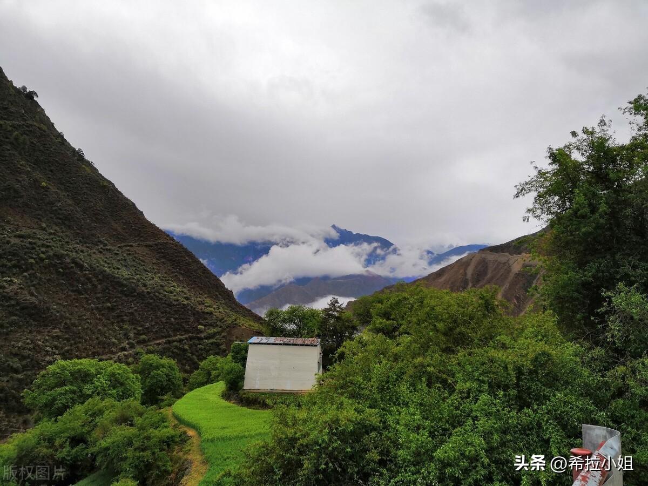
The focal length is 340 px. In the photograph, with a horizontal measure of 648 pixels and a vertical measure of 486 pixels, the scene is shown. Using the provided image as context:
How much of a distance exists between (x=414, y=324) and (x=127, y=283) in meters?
47.7

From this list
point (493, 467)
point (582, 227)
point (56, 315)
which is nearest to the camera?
point (493, 467)

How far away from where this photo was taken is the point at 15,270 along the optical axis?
41.5 meters

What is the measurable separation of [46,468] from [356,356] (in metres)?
16.6

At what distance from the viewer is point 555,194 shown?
55.3ft

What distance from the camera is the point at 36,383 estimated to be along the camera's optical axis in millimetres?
24734

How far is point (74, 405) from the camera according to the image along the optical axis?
23.4 metres

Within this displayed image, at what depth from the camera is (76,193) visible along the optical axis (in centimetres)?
6106

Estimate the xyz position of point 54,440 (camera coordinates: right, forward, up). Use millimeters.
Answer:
(-13863, 17422, -10172)

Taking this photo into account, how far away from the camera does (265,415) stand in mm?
19625

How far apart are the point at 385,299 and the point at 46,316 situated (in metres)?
39.7

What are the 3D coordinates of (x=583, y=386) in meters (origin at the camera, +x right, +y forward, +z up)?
(7.09, 9.26, -3.92)

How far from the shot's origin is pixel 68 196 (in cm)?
5928

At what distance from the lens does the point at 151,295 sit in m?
51.8

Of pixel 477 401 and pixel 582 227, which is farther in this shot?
pixel 582 227

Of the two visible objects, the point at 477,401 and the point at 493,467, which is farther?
the point at 477,401

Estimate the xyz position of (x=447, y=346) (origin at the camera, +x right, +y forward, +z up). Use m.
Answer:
(4.73, 12.98, -3.98)

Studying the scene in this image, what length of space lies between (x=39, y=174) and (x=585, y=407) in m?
75.8

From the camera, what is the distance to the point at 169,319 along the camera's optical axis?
50.0m

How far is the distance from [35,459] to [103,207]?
57.5 metres

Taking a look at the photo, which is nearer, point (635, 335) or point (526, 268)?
point (635, 335)

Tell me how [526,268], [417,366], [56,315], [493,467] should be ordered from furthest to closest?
[56,315] → [526,268] → [417,366] → [493,467]

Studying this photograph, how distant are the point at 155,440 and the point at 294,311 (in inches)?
1140
